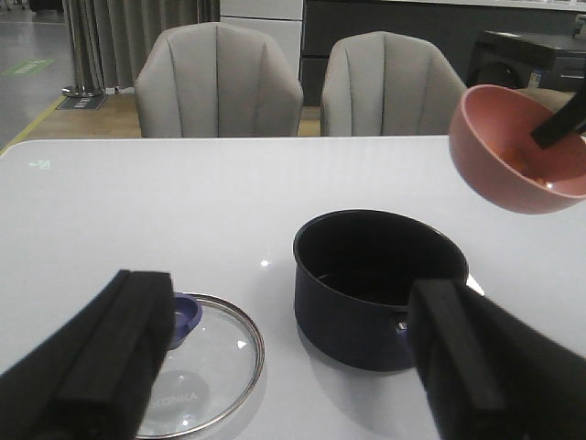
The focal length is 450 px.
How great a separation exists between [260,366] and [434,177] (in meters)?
0.546

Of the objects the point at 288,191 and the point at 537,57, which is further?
the point at 537,57

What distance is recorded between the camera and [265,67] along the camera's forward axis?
1.343 m

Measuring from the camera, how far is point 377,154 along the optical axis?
0.916 metres

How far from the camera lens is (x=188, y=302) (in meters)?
0.412

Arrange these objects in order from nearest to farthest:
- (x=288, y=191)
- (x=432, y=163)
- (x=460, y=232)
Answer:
1. (x=460, y=232)
2. (x=288, y=191)
3. (x=432, y=163)

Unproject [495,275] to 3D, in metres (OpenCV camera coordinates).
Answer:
(0.253, 0.095, 0.568)

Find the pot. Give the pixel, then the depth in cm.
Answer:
(376,284), 52.9 cm

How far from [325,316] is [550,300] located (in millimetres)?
300

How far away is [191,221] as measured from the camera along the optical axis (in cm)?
64.4

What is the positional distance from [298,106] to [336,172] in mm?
557

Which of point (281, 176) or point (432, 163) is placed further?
point (432, 163)

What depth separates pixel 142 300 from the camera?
0.304ft

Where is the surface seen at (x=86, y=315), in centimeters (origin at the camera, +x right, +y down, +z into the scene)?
(-4.0, 2.2, 8.6)

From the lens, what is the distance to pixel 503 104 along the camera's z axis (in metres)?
0.419

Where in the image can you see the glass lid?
(198, 361)

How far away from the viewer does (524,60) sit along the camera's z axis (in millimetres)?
2007

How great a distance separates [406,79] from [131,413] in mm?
1470

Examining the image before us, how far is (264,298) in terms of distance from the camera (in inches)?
19.83
